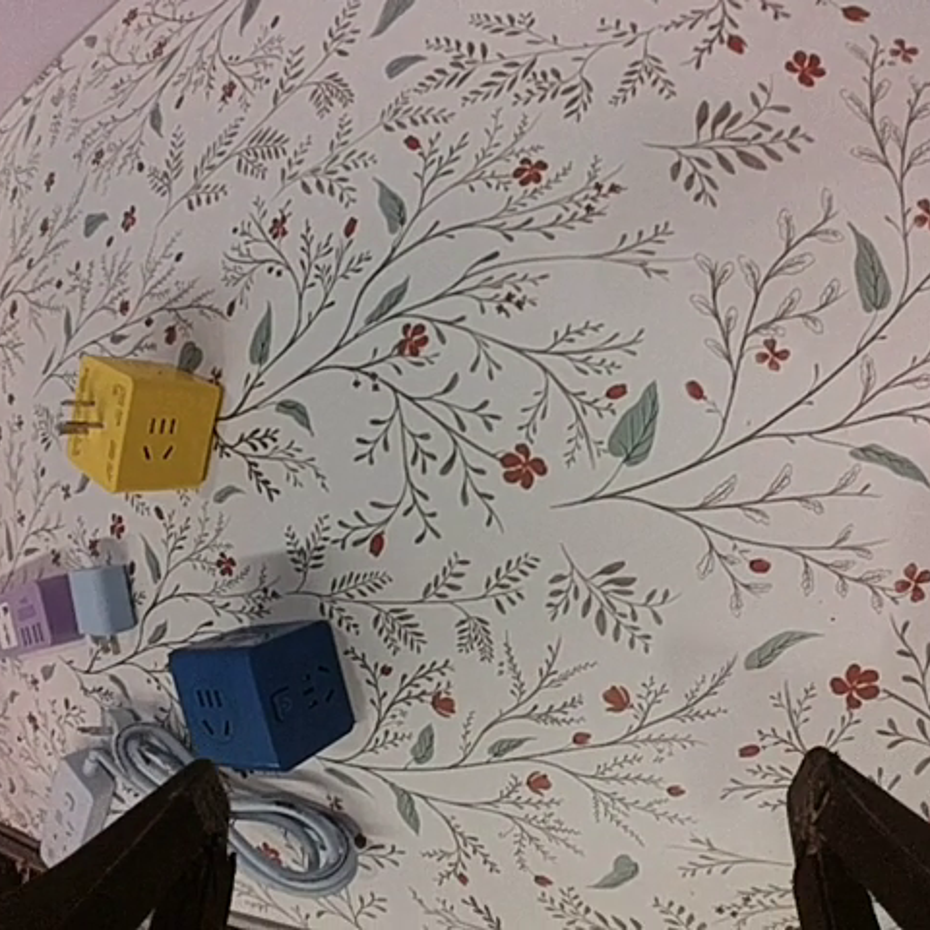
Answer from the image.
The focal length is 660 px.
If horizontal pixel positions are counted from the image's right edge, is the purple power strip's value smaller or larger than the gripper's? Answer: larger
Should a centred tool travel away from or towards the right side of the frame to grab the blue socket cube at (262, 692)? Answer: away from
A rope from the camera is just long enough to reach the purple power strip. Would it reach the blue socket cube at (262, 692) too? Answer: yes
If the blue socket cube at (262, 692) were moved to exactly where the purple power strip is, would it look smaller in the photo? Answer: yes
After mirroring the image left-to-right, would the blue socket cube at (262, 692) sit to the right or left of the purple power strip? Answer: left
